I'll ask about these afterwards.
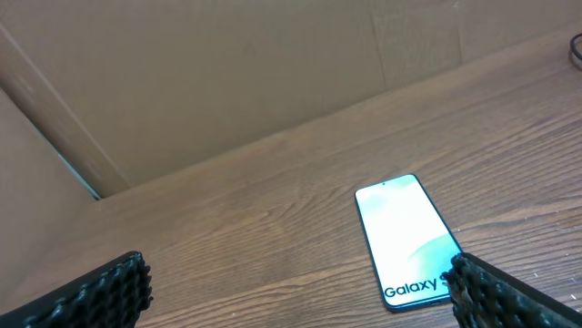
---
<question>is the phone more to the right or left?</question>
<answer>right</answer>
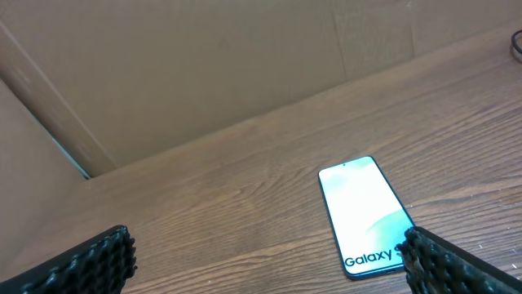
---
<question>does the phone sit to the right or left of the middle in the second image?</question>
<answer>right</answer>
